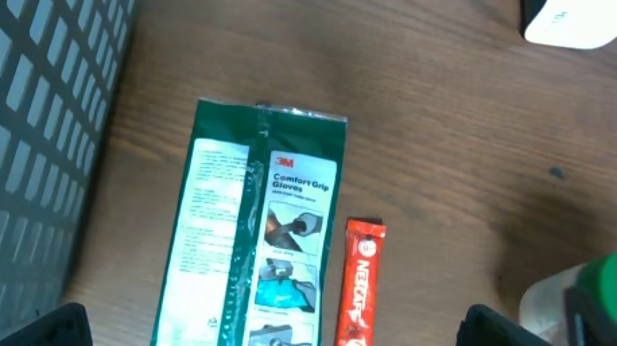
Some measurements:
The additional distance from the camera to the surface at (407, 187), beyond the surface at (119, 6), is 8.3 cm.
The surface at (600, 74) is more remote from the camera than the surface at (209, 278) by 11.7 cm.
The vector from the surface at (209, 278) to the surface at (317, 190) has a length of 11.8 cm.
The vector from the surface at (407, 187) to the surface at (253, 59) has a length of 18.8 cm.
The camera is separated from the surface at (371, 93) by 42.8 cm.
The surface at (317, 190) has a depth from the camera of 38.6 cm.
